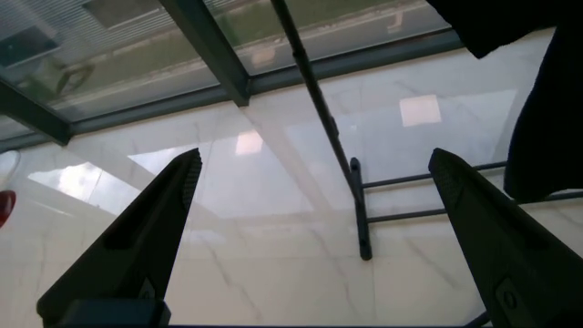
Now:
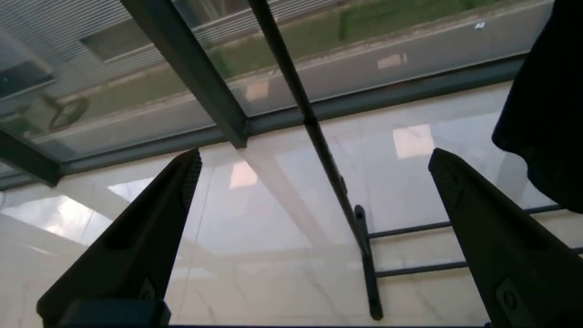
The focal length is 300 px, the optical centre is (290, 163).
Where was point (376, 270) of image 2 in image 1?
[368, 216]
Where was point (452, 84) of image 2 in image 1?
[452, 40]
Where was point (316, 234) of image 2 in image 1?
[314, 185]
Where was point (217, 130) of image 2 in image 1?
[220, 89]
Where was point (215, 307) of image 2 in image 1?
[218, 251]
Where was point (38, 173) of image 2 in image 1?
[51, 133]
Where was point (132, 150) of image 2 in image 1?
[139, 110]
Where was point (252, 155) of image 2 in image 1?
[254, 113]
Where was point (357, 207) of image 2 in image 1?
[353, 159]
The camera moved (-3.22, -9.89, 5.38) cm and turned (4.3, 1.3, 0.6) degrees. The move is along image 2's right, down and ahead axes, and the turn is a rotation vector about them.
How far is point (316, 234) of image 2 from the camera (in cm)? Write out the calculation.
Match in image 1: (314, 185)
Lens distortion: small
With the camera's turn undone = (314, 185) rotated by (-4.3, -1.3, -0.6) degrees = (308, 208)
Shift in y = 208 - 234 = -26 px
Pixels from centre = 208 - 163 = 45 px
Depth = (focal length * move down - pixels from centre * move ahead) / shift = (300 * (-9.89) - 45 * 5.38) / (-26) = (-2967 - 242.1) / (-26) = -3209.1 / (-26) = 123.4 cm
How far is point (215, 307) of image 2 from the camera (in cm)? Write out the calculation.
Match in image 1: (218, 251)
Lens distortion: small
With the camera's turn undone = (218, 251) rotated by (-4.3, -1.3, -0.6) degrees = (210, 277)
Shift in y = 277 - 307 = -30 px
Pixels from centre = 277 - 163 = 114 px
Depth = (focal length * move down - pixels from centre * move ahead) / shift = (300 * (-9.89) - 114 * 5.38) / (-30) = (-2967 - 613.32) / (-30) = -3580.32 / (-30) = 119.3 cm
